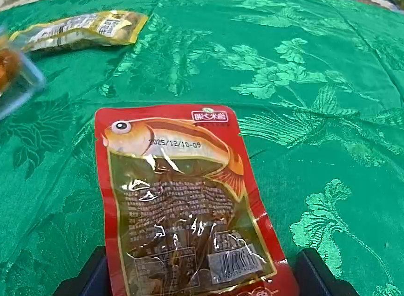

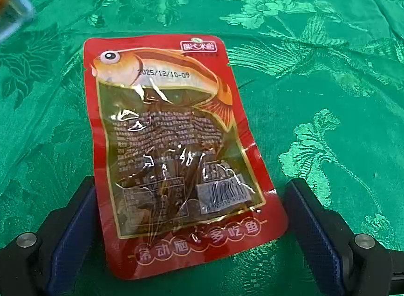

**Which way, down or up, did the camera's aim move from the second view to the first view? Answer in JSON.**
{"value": "up"}

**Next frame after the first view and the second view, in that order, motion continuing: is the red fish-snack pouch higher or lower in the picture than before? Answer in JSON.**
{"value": "higher"}

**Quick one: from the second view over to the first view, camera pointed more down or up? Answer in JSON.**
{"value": "up"}

